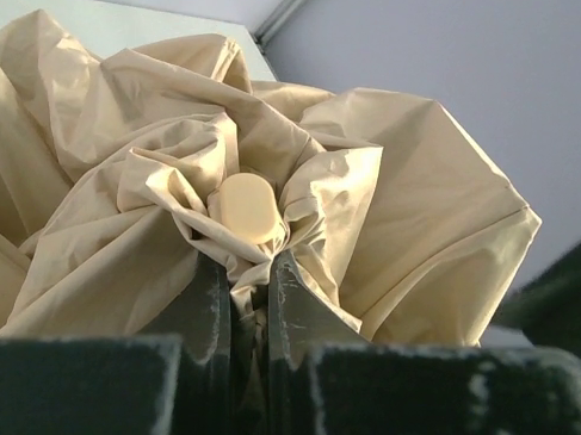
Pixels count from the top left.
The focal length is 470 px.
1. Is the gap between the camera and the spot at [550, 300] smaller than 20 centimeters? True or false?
False.
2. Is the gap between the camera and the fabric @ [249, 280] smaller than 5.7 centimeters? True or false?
False.
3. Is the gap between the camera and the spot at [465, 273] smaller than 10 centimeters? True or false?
False.
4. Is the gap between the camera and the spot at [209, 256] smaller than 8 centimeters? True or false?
False.
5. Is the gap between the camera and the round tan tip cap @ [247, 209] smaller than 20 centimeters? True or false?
True.
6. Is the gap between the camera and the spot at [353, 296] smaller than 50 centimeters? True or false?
True.
